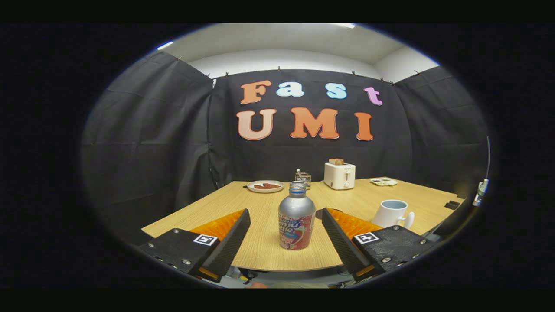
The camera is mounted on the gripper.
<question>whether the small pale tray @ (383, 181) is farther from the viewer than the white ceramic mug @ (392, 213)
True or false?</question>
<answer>True.</answer>
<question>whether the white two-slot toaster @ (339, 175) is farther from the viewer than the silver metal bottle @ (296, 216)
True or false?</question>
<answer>True.</answer>
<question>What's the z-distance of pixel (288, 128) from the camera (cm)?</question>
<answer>Somewhere near 88.2 cm.</answer>
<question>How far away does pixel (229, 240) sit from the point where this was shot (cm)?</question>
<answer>I'd estimate 8.2 cm.</answer>
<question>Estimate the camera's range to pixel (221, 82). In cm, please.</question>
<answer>Estimated at 89.5 cm.</answer>
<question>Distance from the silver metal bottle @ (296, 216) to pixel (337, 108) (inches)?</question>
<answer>Looks like 34.9 in.</answer>
